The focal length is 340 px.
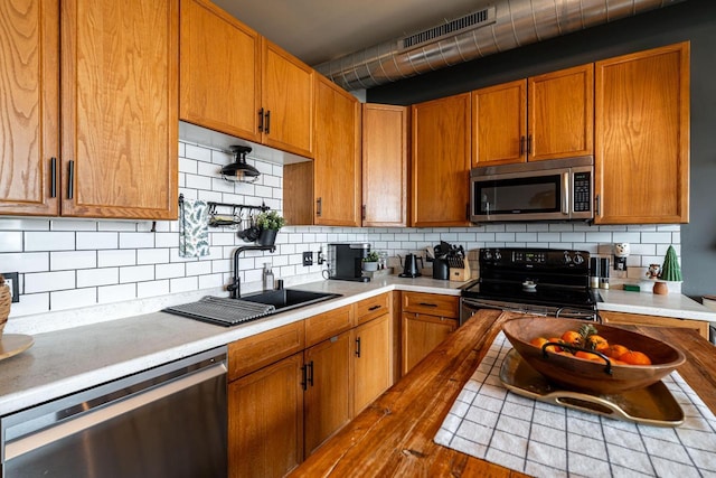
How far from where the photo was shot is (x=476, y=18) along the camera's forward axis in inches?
88.4

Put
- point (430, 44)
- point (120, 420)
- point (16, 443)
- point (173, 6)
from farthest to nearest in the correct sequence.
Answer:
1. point (430, 44)
2. point (173, 6)
3. point (120, 420)
4. point (16, 443)

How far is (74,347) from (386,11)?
2.60 metres

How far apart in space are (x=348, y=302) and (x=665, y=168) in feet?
6.95

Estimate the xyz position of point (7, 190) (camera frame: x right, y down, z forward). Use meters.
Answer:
(-1.09, -0.15, 1.05)

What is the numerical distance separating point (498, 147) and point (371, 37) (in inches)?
52.6

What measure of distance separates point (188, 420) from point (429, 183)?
235 centimetres

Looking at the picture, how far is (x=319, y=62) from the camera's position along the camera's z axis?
311cm

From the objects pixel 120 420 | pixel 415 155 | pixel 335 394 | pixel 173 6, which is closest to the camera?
pixel 120 420

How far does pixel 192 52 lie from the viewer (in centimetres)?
157

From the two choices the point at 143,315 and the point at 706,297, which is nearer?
the point at 143,315

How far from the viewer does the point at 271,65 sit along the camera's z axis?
77.4 inches

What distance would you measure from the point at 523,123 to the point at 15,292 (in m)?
2.95

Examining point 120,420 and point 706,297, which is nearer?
point 120,420

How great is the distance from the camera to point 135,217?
137 cm

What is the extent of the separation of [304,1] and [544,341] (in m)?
2.51

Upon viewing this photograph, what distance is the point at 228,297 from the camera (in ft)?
6.72

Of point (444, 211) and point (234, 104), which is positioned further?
point (444, 211)

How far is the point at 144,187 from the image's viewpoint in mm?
1394

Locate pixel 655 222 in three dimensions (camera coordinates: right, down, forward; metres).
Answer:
(1.83, -0.10, 2.09)

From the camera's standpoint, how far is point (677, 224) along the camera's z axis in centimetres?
221

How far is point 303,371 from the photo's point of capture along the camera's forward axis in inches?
69.8

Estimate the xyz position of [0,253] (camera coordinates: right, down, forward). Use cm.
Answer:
(-134, 5, 127)
